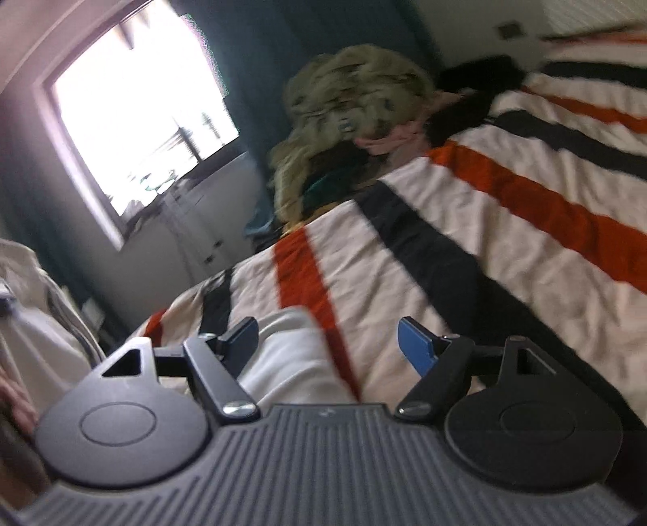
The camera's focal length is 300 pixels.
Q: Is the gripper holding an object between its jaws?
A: No, it is not.
Q: Judge whether the point at (291,360) lies more than 50 centimetres away from the camera.
A: Nope.
Q: What's the camera's distance to the point at (274,355) (centimeters)? A rough figure will do.
A: About 30 centimetres from the camera.
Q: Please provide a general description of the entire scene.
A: The photo shows a bedroom in which a bed is covered with a white, black and orange striped bedspread, with a heap of crumpled fabrics lying on it near a dark curtain. Bright daylight enters through a window on the left, and more pale fabric is visible at the left edge. A dark gripper with two jaws occupies the lower part of the view.
Q: Of the striped bedspread at (506,227) and the green-yellow blanket at (348,105), which is a longer way from the camera?
A: The green-yellow blanket.
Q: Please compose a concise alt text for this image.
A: A dark robotic gripper faces a bed with striped bedding and a pile of fabrics beside a bright window.
